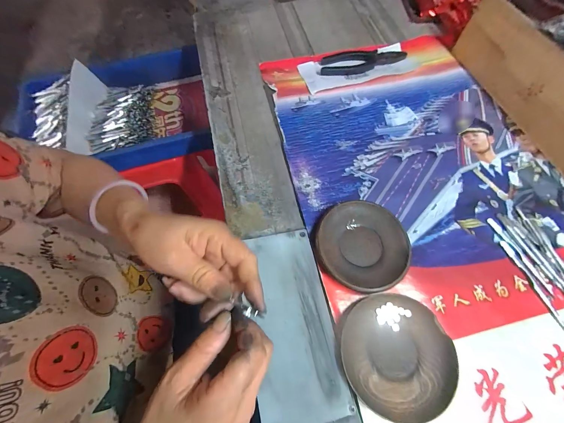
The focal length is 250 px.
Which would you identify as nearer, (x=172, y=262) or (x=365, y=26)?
(x=172, y=262)

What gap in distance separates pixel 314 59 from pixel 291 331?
46.8 centimetres

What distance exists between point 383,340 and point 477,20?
0.521 m

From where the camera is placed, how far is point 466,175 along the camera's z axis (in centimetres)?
36.2

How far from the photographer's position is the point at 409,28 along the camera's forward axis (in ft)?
1.692

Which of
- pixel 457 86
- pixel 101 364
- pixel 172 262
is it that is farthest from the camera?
pixel 457 86

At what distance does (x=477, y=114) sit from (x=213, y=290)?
49.6 cm

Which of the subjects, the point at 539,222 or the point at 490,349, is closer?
the point at 490,349

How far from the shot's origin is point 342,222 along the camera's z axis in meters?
0.320

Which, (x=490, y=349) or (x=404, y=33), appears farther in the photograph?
(x=404, y=33)

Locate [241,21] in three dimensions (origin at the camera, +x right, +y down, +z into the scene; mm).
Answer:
(-84, -394, 511)

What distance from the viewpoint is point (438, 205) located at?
1.124 feet

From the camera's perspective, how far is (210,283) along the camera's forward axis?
200mm

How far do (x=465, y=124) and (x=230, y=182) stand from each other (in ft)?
1.287

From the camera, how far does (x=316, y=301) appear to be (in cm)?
28.4

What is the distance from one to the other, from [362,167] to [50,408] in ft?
1.350

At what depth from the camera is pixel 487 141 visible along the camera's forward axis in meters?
0.389

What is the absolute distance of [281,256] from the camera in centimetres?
30.2

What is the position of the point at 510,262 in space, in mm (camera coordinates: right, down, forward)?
(289, 64, 310)

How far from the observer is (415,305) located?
27.8cm

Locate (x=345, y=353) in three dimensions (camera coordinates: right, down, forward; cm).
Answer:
(6.7, 15.0, 25.9)

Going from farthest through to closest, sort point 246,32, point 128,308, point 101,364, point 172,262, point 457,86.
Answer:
point 246,32, point 457,86, point 128,308, point 101,364, point 172,262

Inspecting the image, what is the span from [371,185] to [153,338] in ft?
1.164
